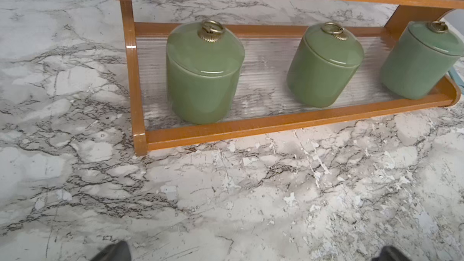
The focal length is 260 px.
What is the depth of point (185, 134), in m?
0.263
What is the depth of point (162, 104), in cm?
29.9
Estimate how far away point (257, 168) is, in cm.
28.7
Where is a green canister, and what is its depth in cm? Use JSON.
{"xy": [327, 58], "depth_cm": 28.5}
